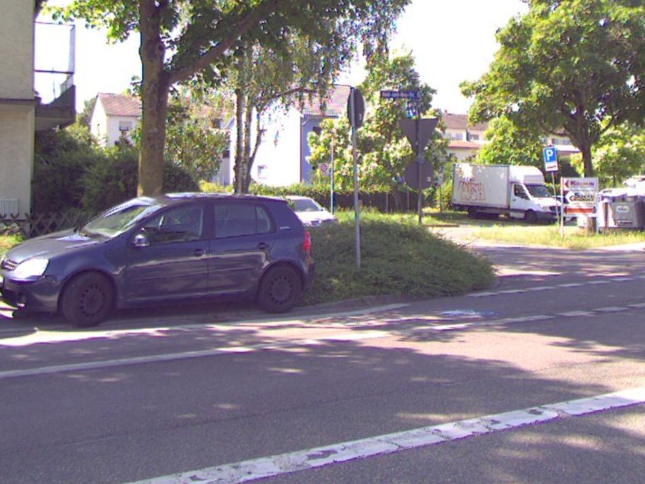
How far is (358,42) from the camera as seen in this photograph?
2173cm

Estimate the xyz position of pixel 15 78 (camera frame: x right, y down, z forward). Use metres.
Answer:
(-6.97, -3.56, 17.60)

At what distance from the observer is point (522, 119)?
102 feet

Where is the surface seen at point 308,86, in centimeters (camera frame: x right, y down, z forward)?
(-41, -416, 2218)

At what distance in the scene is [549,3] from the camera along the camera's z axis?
2627cm

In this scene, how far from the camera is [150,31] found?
12659 mm

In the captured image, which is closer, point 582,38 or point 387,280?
point 387,280

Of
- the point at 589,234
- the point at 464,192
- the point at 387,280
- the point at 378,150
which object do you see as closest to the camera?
the point at 387,280

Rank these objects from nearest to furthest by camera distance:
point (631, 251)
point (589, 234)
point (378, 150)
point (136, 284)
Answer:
point (136, 284)
point (631, 251)
point (589, 234)
point (378, 150)

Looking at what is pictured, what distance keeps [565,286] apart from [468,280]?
153 cm

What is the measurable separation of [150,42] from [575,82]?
19888 millimetres

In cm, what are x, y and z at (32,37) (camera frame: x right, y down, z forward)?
(-703, -475, 1871)

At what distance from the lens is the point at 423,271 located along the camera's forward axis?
12737 mm

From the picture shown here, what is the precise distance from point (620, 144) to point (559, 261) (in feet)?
143

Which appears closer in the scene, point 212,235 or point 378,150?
point 212,235

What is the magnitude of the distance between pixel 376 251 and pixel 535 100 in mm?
15736

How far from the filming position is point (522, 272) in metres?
15.4

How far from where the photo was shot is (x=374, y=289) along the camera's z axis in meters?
11.8

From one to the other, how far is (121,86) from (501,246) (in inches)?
458

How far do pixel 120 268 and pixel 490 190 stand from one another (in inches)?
1560

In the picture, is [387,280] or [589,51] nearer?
[387,280]

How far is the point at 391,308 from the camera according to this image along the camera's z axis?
1046 centimetres

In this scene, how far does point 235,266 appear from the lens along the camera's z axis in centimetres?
1034
